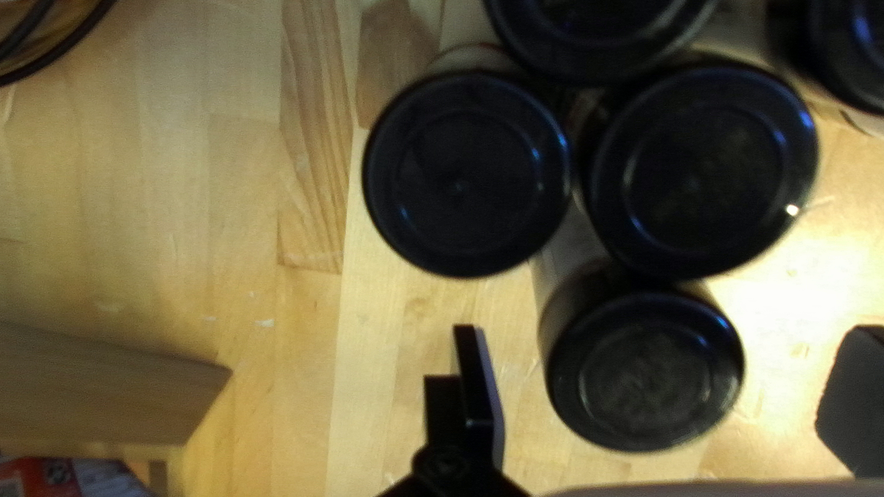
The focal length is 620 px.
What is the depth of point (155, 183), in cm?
25.0
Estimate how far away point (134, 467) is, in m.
0.243
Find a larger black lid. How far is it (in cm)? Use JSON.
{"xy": [591, 29], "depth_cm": 11.2}
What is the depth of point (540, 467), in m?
0.290
